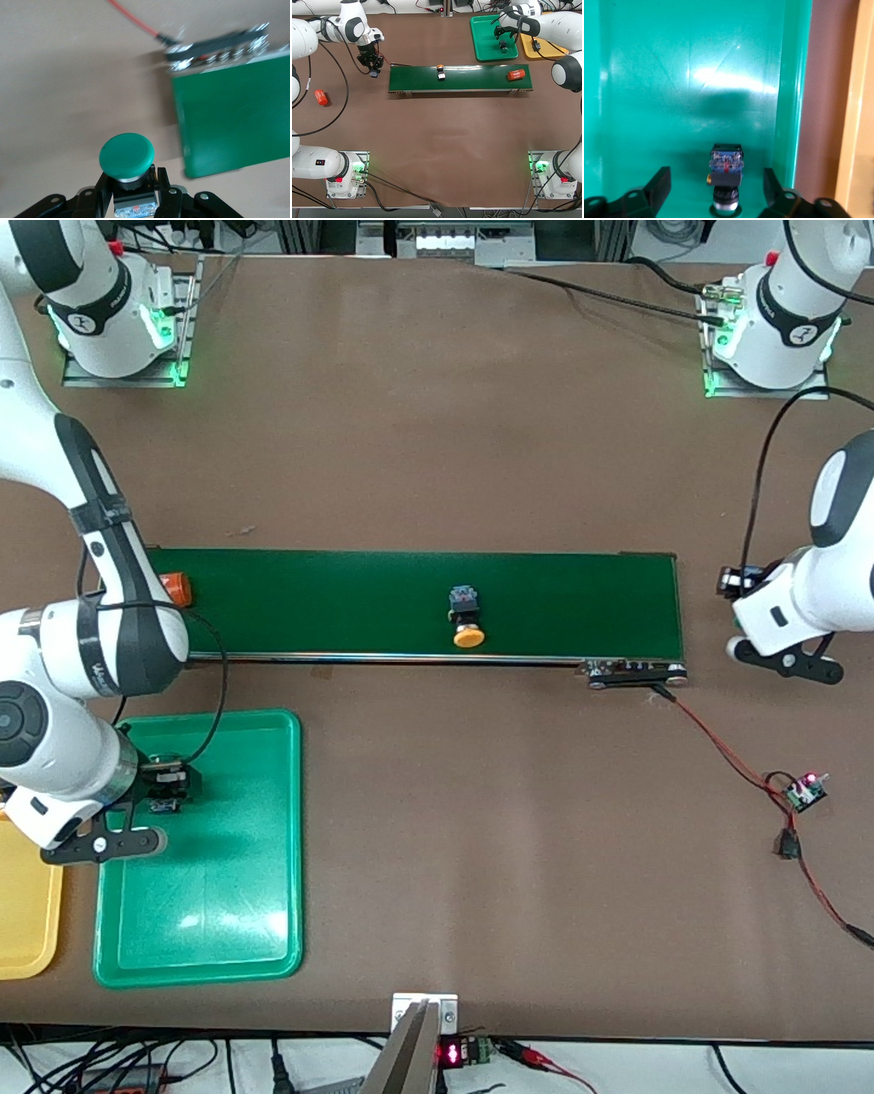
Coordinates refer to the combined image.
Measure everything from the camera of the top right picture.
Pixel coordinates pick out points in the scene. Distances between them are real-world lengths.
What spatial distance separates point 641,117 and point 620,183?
9.0 cm

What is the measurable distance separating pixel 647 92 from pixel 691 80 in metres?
0.06

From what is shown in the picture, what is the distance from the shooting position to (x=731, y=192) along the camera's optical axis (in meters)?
0.19

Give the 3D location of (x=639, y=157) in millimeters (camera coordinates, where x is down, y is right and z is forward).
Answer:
(58, -112, 216)

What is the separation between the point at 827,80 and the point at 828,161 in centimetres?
9.8

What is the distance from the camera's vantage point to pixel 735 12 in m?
0.20

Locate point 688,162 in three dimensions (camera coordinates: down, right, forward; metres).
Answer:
(0.065, -0.052, 0.216)

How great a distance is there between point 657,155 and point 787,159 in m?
0.16

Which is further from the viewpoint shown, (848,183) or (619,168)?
(619,168)

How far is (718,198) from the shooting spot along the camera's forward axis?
0.634ft

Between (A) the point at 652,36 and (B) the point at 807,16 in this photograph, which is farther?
(A) the point at 652,36

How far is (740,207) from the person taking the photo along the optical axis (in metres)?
0.20

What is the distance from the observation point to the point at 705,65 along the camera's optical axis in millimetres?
205

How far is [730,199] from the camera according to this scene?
19.1 cm

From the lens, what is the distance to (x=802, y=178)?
0.22m

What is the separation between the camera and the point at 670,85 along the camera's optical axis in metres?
0.21
